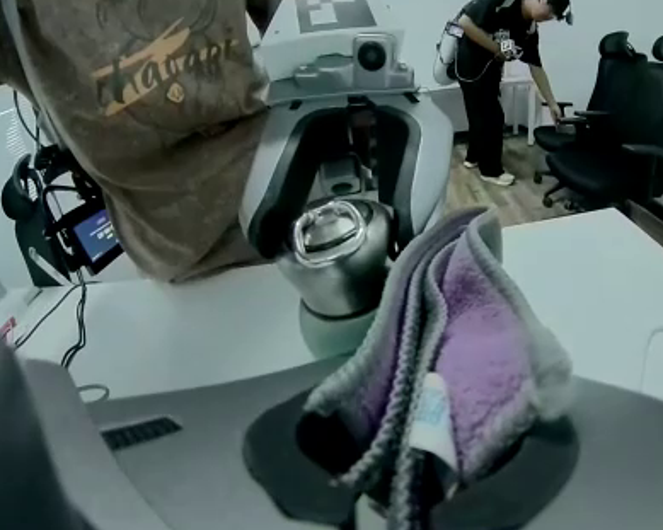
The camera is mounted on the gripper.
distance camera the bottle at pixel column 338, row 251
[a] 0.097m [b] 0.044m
a

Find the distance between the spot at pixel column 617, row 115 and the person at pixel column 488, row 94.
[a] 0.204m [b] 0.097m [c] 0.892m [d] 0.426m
c

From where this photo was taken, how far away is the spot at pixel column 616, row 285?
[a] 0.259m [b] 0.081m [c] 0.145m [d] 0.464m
c

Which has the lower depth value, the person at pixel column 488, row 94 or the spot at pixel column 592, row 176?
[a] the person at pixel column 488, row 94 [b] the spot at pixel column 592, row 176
b

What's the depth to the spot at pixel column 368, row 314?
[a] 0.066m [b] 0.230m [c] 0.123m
c

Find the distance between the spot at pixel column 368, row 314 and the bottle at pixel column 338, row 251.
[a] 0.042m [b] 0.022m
a

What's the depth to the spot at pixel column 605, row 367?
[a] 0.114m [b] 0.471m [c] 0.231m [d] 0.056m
a

